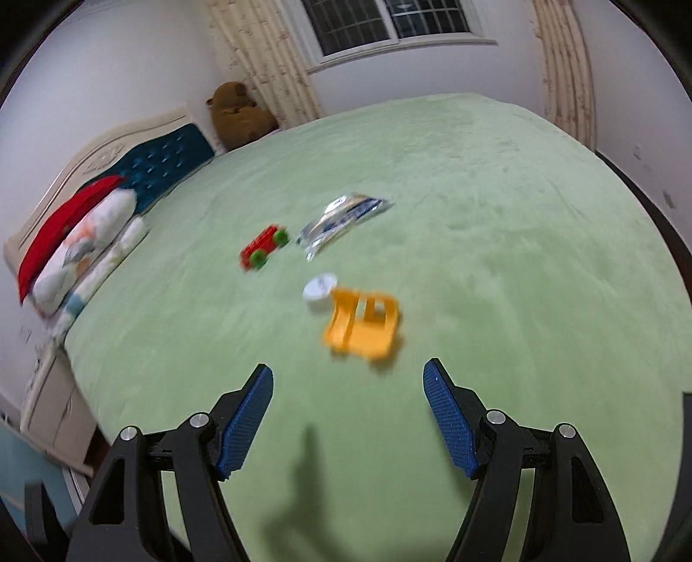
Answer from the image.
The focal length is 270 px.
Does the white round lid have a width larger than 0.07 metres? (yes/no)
No.
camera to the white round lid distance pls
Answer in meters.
About 0.22 metres.
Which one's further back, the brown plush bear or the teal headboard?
The brown plush bear.
